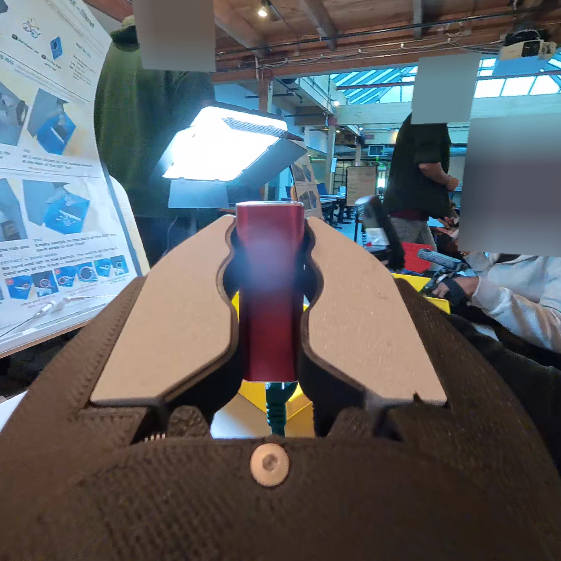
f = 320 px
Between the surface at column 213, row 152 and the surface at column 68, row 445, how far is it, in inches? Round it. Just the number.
29

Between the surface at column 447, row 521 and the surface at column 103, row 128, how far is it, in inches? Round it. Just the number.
38

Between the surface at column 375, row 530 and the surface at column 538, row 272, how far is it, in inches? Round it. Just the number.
47

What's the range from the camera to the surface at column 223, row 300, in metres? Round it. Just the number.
0.09

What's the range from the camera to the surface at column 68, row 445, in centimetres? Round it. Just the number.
6

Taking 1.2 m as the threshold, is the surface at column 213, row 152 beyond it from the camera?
No

